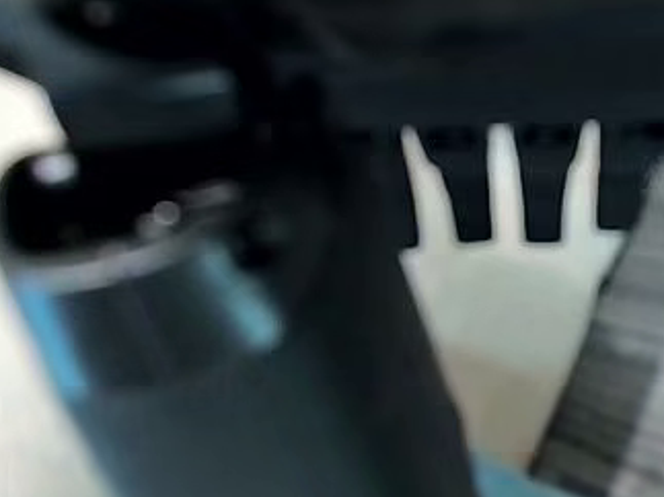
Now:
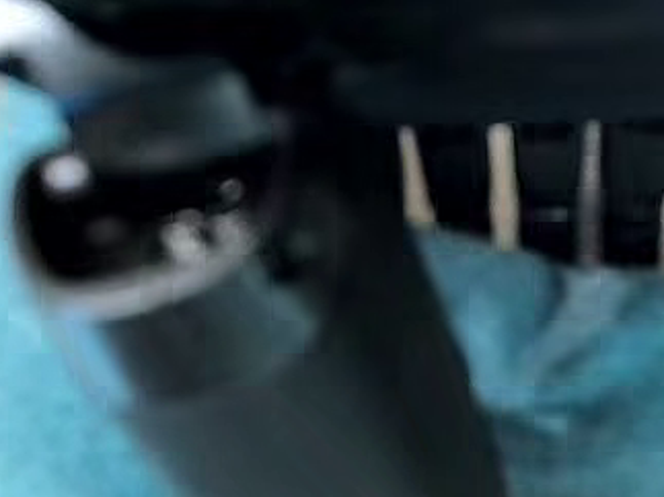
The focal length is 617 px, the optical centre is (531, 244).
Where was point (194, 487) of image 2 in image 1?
on the gripper
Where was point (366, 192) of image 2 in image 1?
on the gripper
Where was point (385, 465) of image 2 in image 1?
on the gripper
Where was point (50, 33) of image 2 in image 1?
moved
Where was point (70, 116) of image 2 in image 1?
on the gripper
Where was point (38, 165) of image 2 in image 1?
on the gripper
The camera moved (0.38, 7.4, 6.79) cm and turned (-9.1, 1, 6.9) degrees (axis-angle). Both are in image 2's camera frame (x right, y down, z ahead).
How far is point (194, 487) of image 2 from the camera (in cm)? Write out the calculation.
In image 1: it moves with the camera, so can't triangulate
Depth ~ 6.4 cm
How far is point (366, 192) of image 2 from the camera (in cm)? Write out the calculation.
In image 1: it moves with the camera, so can't triangulate
Depth ~ 6.7 cm
